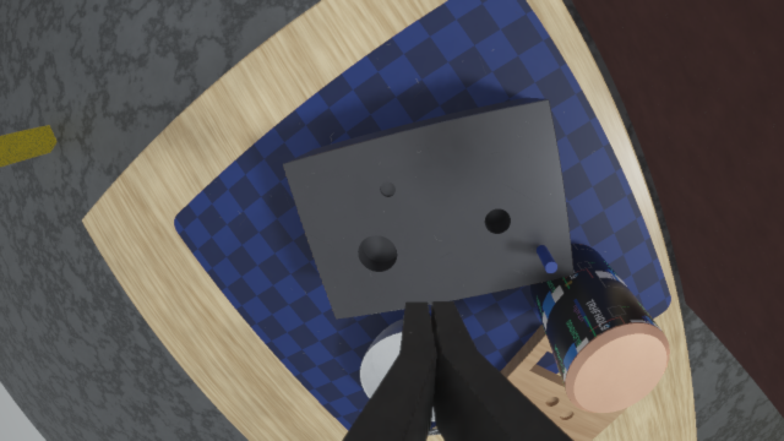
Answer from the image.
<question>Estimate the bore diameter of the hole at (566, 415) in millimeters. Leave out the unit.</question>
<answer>14</answer>
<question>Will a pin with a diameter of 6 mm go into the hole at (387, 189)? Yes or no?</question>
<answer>Yes</answer>
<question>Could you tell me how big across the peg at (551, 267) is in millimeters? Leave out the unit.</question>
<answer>7</answer>
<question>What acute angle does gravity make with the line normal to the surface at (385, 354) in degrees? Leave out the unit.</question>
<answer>0</answer>
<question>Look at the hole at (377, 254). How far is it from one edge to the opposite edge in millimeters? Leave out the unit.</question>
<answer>24</answer>
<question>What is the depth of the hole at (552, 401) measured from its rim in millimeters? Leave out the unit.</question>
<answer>6</answer>
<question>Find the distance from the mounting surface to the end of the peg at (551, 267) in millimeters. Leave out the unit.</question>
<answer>25</answer>
